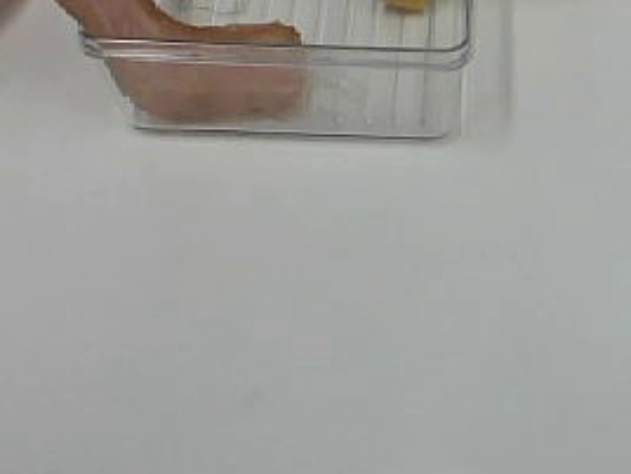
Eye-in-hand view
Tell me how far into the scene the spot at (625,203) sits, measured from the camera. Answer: approx. 16.0 inches
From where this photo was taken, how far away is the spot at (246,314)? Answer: approx. 15.4 inches
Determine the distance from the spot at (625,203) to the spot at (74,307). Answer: approx. 7.5 inches
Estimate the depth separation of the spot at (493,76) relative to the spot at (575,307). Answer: approx. 2.5 inches
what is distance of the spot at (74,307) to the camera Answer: approx. 15.6 inches
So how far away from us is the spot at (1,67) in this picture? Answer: approx. 18.3 inches
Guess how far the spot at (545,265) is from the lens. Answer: approx. 15.5 inches
